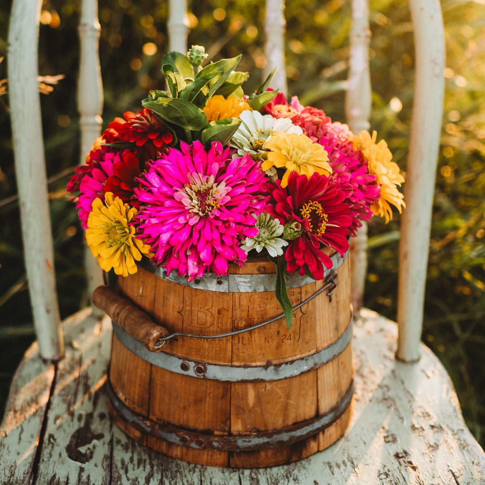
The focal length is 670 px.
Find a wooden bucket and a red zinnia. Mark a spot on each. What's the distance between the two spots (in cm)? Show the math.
Wooden bucket: pixel (235, 370), depth ~ 54.3 cm
Red zinnia: pixel (311, 220), depth ~ 51.0 cm
Gap across the image ~ 13.4 cm
Depth gap = 54.3 - 51.0 = 3.3 cm
Total distance = sqrt(gap across the image**2 + depth gap**2) = sqrt(13.4**2 + 3.3**2) = 13.8 cm
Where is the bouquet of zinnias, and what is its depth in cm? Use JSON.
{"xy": [227, 179], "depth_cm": 50.2}
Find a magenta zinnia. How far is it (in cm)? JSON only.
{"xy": [199, 208], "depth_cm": 49.8}
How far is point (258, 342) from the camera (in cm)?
54.3
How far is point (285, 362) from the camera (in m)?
0.55
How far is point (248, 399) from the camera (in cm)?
55.2
